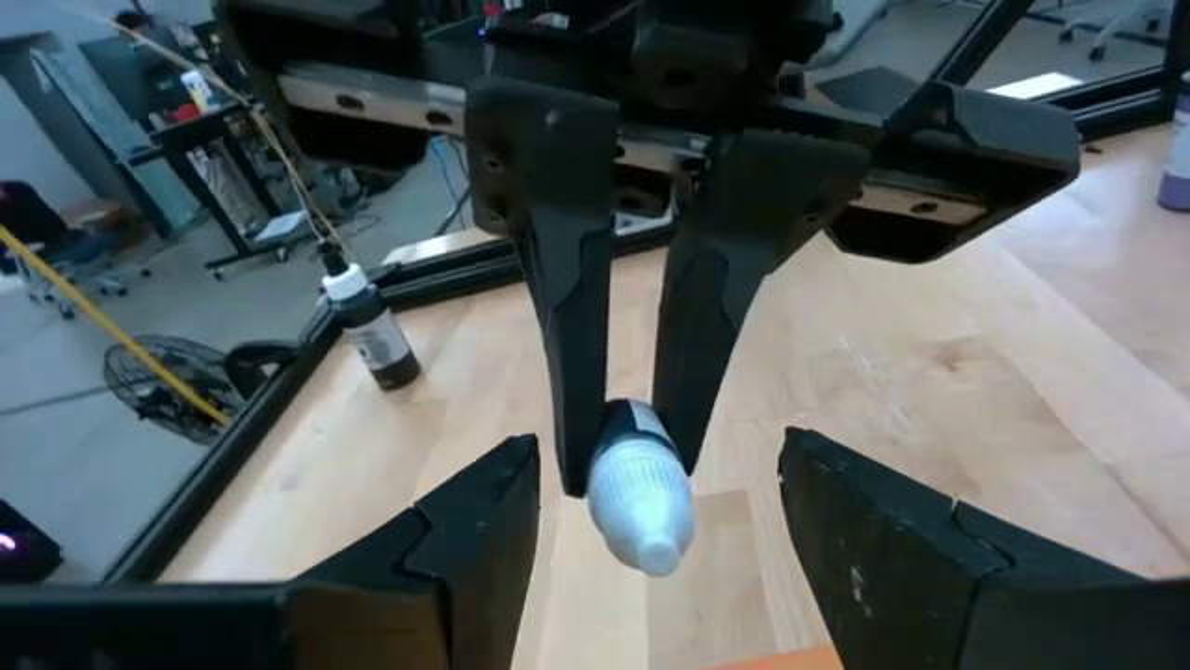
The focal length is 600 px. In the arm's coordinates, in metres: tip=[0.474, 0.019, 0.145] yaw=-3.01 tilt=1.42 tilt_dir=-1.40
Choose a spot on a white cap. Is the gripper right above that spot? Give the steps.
White cap: pixel (638, 484)
Spot straight below the gripper: (655, 446)
Error right in the image ~ -0.003 m
Error up in the image ~ -0.013 m
Image right, in the arm's axes = (cos(yaw), sin(yaw)) = (cos(-3.01), sin(-3.01)) = (-0.991, -0.131)
Image up, in the arm's axes = (-sin(yaw), cos(yaw)) = (0.131, -0.991)
Move = error right * image right + error up * image up = -0.003 * (-0.991, -0.131) + (-0.013) * (0.131, -0.991) = (0.001, 0.013) m
Goal = tip + move = (0.474, 0.019) + (0.001, 0.013) = (0.475, 0.032) m
Length of the move = sqrt(0.001**2 + 0.013**2) = 0.013 m
Lined up (within 0.02 m)? 0.013 < 0.02, so yes
